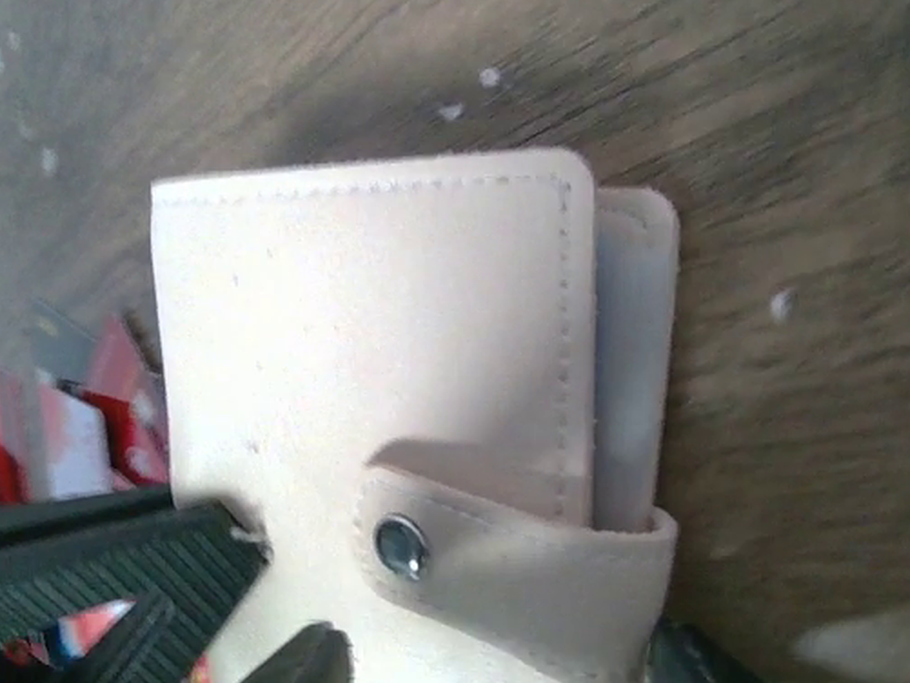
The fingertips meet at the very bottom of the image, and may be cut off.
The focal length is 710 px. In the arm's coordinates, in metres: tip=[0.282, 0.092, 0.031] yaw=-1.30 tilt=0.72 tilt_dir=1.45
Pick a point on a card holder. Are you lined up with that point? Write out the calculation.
Card holder: pixel (402, 366)
Going straight down, the gripper lands at: (506, 662)
Error right in the image: about -0.015 m
Error up in the image: about 0.039 m
Image right, in the arm's axes = (cos(yaw), sin(yaw)) = (cos(-1.30), sin(-1.30)) = (0.267, -0.964)
Image up, in the arm's axes = (-sin(yaw), cos(yaw)) = (0.964, 0.267)
Move = error right * image right + error up * image up = -0.015 * (0.267, -0.964) + 0.039 * (0.964, 0.267) = (0.034, 0.025) m
Target = tip + move = (0.282, 0.092) + (0.034, 0.025) = (0.316, 0.117) m
Distance to move = sqrt(0.034^2 + 0.025^2) = 0.042 m
Lined up (within 0.02 m)? 0.042 >= 0.02, so no
